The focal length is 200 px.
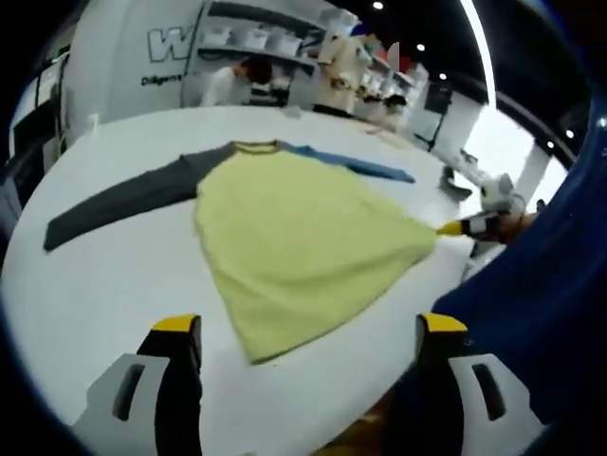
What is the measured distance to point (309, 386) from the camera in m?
0.13

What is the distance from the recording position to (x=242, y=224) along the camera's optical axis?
24.7 centimetres

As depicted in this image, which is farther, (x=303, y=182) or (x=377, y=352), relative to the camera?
(x=303, y=182)

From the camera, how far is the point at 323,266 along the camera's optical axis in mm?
227

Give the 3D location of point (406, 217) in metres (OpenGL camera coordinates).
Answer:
(0.203, 0.023, -0.382)

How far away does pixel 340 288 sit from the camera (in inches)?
8.46

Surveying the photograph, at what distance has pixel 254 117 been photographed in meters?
0.75

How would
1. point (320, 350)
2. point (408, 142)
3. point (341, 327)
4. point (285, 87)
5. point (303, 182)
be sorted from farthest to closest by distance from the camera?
point (285, 87)
point (408, 142)
point (303, 182)
point (341, 327)
point (320, 350)

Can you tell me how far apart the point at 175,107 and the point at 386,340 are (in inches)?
113.06

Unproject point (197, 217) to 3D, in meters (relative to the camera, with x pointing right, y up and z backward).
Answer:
(-0.146, 0.015, -0.238)

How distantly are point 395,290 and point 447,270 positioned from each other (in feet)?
0.49

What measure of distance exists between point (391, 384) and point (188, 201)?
33.8 cm

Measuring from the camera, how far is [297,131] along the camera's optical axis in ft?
2.26

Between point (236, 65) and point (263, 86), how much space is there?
3.662 ft

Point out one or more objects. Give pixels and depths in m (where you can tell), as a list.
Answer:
- grey sleeve (114, 199)
- blue sleeve (353, 164): 0.517 m
- white table (104, 304)

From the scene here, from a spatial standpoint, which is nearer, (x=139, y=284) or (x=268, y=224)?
(x=139, y=284)

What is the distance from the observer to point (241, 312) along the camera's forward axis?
0.17 m

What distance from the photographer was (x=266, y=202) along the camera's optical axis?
0.29 m
